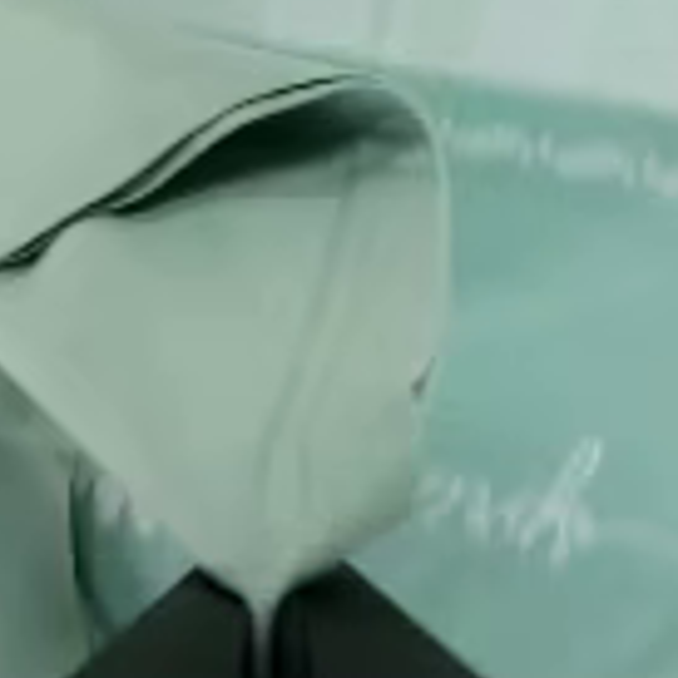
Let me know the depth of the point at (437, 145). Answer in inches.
14.8in
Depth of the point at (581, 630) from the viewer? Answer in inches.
16.3in
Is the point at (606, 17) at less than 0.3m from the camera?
no
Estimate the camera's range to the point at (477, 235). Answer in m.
0.400m
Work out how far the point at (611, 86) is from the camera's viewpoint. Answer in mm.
380mm
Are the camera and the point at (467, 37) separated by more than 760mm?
no
